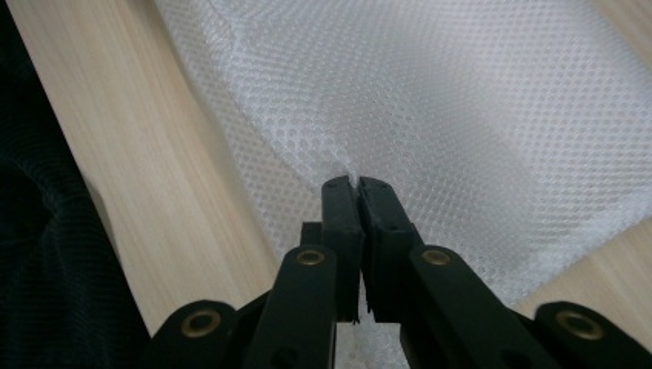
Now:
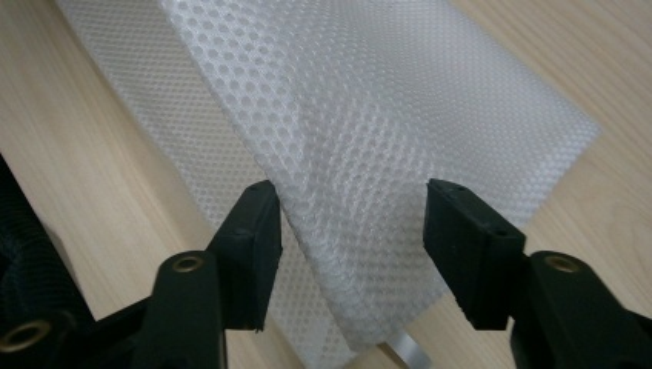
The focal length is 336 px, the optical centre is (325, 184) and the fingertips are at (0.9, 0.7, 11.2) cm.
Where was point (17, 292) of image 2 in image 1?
[57, 248]
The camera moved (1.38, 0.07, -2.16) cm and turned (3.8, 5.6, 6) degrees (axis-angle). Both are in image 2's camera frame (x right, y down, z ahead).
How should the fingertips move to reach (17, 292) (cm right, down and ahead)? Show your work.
In image 1: (57, 248)
Lens distortion: small
With the camera's turn undone = (57, 248) rotated by (-3.8, -5.6, -6) degrees = (3, 311)
Disparity in y = 311 - 292 = 19 px
Pixels from centre = 311 - 184 = 127 px
Depth = (focal length · move down - pixels from centre · move ahead) / disparity = (336 · 0.07 - 127 · (-2.16)) / 19 = (23.52 - (-274.32)) / 19 = 297.84 / 19 = 15.7 cm
Right of the camera = (x - centre x) · depth / focal length = (17 - 325) · 15.7 / 336 = -14.4 cm
Down from the camera = (y - centre y) · depth / focal length = (292 - 184) · 15.7 / 336 = 5.0 cm
Offset = (right, down, depth) - fingertips = (-14.4, 5.0, 15.7) - (0.9, 0.7, 11.2) = (-15.3, 4.3, 4.5) cm
Between the fingers? no
